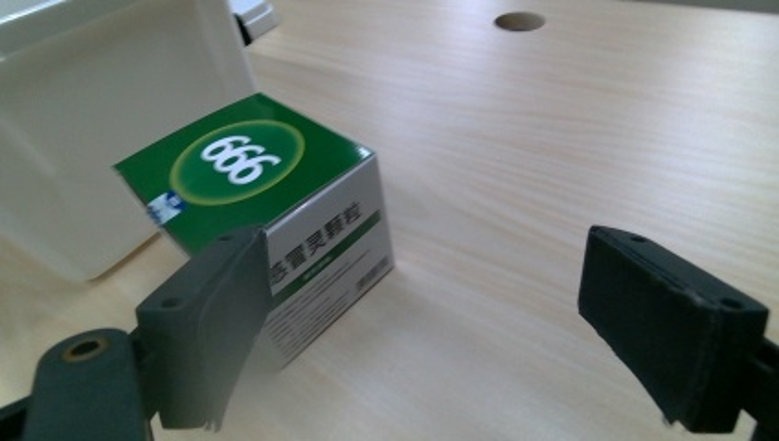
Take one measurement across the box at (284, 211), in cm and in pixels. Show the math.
Physical size ≈ 10.6 cm
Endpoints: (206, 118), (357, 296)
Apparent size = √((357 - 206)² + (296 - 118)²) = 233 px
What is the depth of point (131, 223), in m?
0.220
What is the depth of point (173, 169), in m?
0.158
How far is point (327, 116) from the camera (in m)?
0.306
